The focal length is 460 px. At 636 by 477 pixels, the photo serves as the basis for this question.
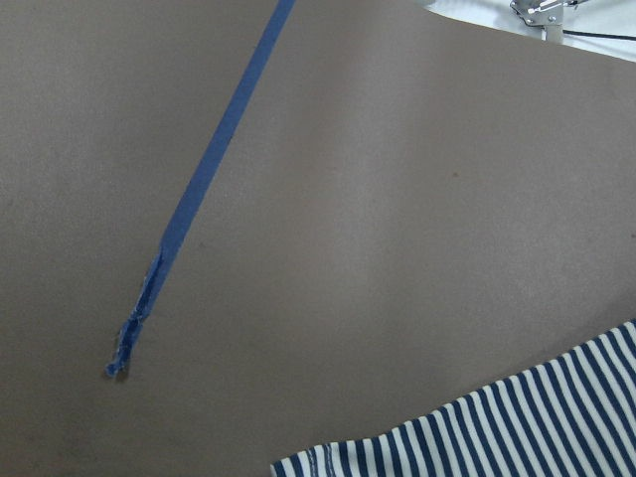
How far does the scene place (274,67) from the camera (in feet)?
0.87

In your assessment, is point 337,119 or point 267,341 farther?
point 337,119

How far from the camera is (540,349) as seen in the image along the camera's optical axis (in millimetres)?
200

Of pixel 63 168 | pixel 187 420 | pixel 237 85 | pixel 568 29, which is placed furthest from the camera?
pixel 568 29

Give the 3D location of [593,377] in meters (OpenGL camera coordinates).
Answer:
(0.115, -0.057, -0.193)

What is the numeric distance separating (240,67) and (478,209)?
0.503 feet

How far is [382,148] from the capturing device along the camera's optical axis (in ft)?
0.80

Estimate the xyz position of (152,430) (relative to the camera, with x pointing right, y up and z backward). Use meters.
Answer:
(-0.064, -0.074, -0.179)

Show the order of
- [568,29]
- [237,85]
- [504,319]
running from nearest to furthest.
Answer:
[504,319] → [237,85] → [568,29]

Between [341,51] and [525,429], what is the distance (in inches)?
8.62

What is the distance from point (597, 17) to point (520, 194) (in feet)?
1.13

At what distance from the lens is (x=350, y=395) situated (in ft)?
0.62

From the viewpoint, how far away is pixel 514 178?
0.24 m

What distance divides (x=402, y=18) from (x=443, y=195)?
0.13 metres

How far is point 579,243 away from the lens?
22.3cm

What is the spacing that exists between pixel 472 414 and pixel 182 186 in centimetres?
16.7

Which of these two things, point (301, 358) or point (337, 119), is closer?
point (301, 358)

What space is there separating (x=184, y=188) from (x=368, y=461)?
14.8 centimetres

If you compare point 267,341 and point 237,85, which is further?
point 237,85

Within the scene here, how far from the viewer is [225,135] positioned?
0.24 meters

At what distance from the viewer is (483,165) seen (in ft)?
0.79

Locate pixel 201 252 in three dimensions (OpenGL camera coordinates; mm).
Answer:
(-54, -5, -213)

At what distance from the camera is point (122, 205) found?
22.2 centimetres
